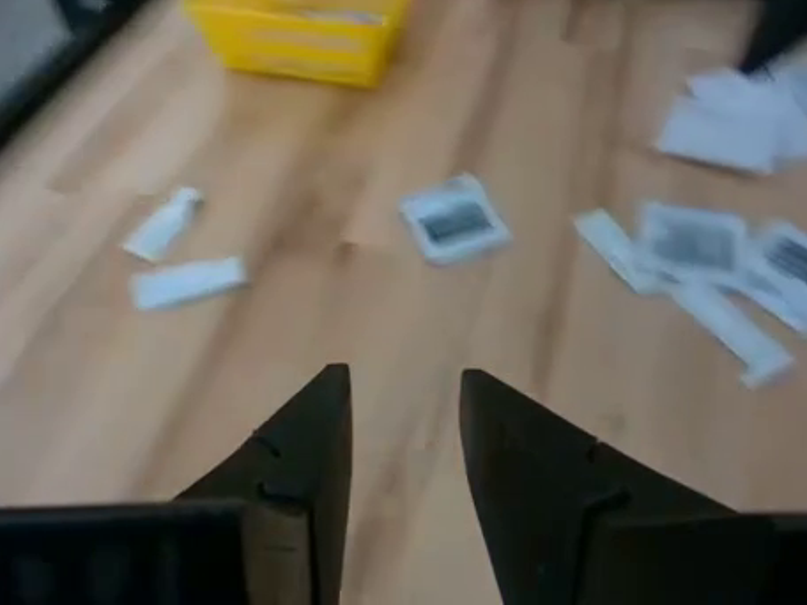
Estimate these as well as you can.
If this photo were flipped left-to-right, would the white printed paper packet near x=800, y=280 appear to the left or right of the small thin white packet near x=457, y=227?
Left
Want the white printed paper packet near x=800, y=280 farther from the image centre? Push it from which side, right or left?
Left
